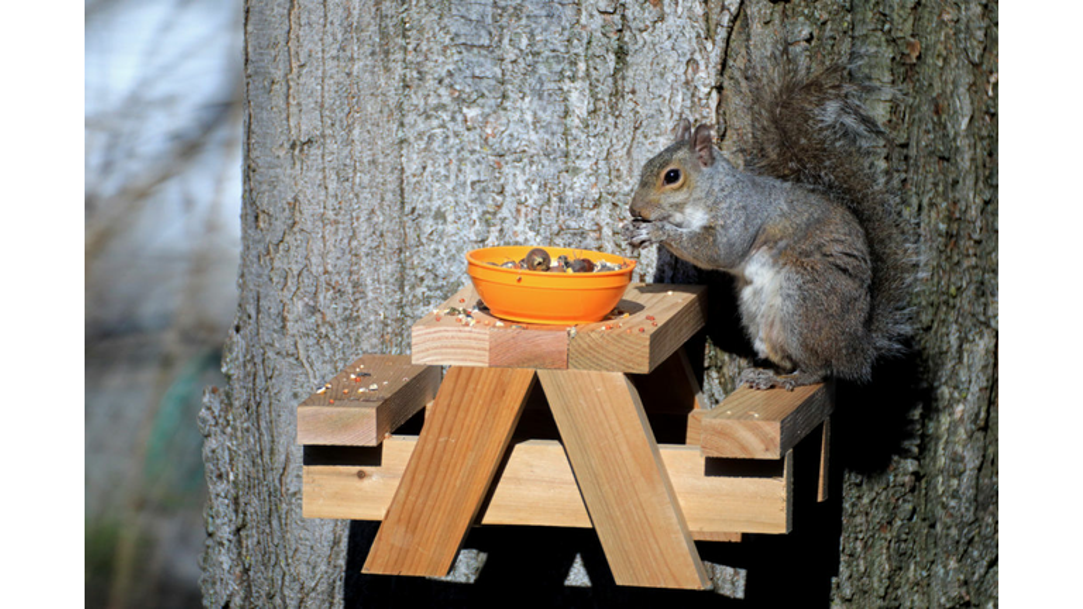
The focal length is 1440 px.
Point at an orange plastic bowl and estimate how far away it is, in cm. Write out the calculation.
Location: (547, 286)
Opposite edges: (470, 278), (623, 292)
Apparent size = √((623 - 470)² + (292 - 278)²) = 154 px
True size ≈ 10.7 cm
Distance = focal length × true size / apparent size = 1440 × 10.7 / 154 = 100.1 cm
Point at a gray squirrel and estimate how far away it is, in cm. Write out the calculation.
Location: (791, 226)
Opposite edges: (752, 79), (859, 381)
Apparent size = √((859 - 752)² + (381 - 79)²) = 320 px
True size ≈ 25.0 cm
Distance = focal length × true size / apparent size = 1440 × 25.0 / 320 = 112.5 cm
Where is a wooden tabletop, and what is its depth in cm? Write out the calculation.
Location: (564, 346)
Opposite edges: (412, 346), (705, 320)
Apparent size = √((705 - 412)² + (346 - 320)²) = 294 px
True size ≈ 20.0 cm
Distance = focal length × true size / apparent size = 1440 × 20.0 / 294 = 98.0 cm
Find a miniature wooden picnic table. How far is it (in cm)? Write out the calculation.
Location: (583, 432)
Opposite edges: (299, 440), (824, 432)
Apparent size = √((824 - 299)² + (440 - 432)²) = 525 px
True size ≈ 36.0 cm
Distance = focal length × true size / apparent size = 1440 × 36.0 / 525 = 98.7 cm
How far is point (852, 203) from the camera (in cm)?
115.2
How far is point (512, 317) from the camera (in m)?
1.009
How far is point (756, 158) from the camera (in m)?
1.173
